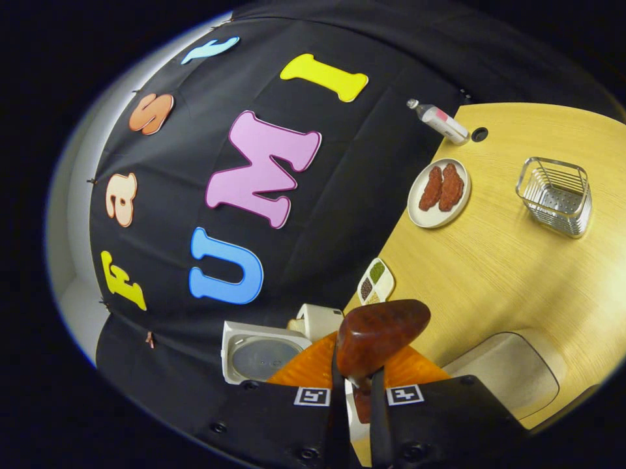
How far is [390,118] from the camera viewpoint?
580 mm

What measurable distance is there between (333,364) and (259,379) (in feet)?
1.727

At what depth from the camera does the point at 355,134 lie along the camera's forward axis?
0.599 metres

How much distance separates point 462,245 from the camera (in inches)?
13.48

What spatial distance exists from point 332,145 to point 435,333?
25.42 inches

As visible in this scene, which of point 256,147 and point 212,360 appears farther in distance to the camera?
point 212,360

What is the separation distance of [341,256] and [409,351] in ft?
2.152

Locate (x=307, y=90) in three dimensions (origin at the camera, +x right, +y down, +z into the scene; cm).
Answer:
(-5.1, -53.7, 54.1)

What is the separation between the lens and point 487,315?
0.755 ft

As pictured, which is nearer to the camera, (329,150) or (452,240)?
(452,240)

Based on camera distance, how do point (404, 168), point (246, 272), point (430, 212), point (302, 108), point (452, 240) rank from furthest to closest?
point (246, 272)
point (404, 168)
point (302, 108)
point (430, 212)
point (452, 240)

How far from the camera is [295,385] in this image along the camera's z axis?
0.069m

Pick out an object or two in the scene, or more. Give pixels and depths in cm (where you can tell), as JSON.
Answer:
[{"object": "small divided dish", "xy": [374, 281], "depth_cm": 59.8}, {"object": "wire chopstick holder", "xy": [554, 195]}, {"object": "spoon", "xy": [374, 339], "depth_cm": 6.7}, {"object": "cooker", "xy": [263, 355], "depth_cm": 41.8}]

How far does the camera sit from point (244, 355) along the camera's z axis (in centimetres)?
40.6

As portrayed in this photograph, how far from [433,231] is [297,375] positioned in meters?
0.480

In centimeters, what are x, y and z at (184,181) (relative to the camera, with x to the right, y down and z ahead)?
(-46.3, -20.7, 61.2)

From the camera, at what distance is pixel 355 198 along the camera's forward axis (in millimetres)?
673

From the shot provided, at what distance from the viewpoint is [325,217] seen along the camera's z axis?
69.2 cm
